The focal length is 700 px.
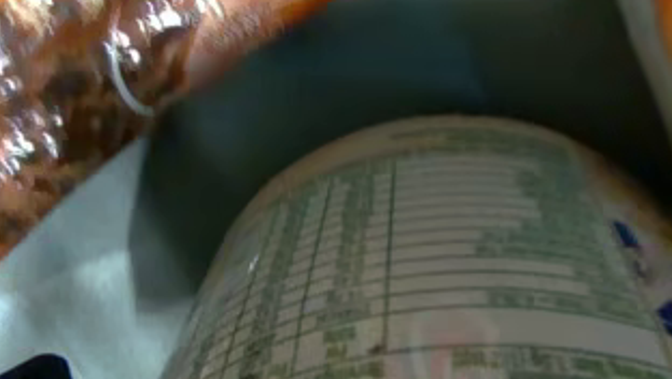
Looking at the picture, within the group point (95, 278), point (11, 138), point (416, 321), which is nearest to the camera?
point (416, 321)

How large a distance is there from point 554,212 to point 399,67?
3.0cm

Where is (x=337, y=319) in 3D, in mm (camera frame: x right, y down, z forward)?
(0, 12, 64)

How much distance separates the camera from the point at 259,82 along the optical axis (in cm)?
9.5

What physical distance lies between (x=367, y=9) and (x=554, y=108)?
0.028 m

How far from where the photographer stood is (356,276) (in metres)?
0.068

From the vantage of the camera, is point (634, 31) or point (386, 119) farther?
point (386, 119)

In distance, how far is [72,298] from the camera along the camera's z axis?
0.372ft

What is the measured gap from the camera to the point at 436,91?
0.092 m

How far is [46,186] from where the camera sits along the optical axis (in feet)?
0.294

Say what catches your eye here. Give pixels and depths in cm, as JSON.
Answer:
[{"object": "container", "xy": [440, 324], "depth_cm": 6.0}]

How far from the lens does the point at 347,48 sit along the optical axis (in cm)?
9.1

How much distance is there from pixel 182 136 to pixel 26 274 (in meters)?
0.035

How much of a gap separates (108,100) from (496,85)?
0.047 meters

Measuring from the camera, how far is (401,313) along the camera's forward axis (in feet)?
0.203

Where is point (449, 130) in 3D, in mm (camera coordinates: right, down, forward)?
(15, -8, 89)

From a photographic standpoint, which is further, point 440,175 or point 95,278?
point 95,278

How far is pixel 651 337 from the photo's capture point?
59mm
